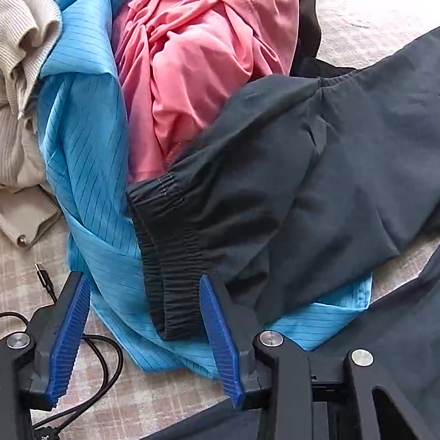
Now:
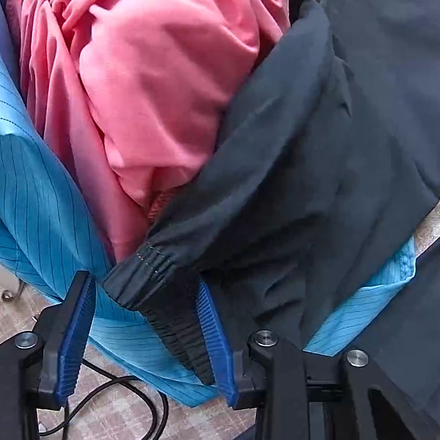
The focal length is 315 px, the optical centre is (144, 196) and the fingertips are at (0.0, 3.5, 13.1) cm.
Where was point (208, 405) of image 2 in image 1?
[156, 386]
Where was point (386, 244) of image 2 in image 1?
[343, 272]
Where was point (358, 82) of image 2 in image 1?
[344, 146]
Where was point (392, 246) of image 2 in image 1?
[350, 274]
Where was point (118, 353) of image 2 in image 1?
[100, 284]
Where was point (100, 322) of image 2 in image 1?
[98, 247]
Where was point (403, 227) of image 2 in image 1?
[362, 263]
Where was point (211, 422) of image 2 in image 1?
[153, 405]
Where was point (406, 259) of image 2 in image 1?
[362, 295]
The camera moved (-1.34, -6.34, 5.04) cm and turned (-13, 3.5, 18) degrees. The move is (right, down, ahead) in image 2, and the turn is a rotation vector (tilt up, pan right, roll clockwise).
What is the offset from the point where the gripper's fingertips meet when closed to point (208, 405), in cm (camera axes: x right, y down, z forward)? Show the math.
In image 1: (156, 386)
Lens distortion: too large to triangulate
Estimated depth: about 18.9 cm
Right of the camera: about 4.6 cm
Down from the camera: about 15.3 cm
Offset = (right, down, depth) - fingertips = (4.6, 15.3, 18.9) - (0.0, 3.5, 13.1) = (4.6, 11.8, 5.8) cm
Between the fingers? no
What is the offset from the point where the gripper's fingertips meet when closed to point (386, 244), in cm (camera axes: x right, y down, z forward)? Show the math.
In image 1: (343, 272)
Lens distortion: too large to triangulate
Estimated depth: about 14.4 cm
Right of the camera: about 14.3 cm
Down from the camera: about 2.8 cm
Offset = (right, down, depth) - fingertips = (14.3, 2.8, 14.4) - (0.0, 3.5, 13.1) = (14.3, -0.7, 1.3) cm
Between the fingers? no
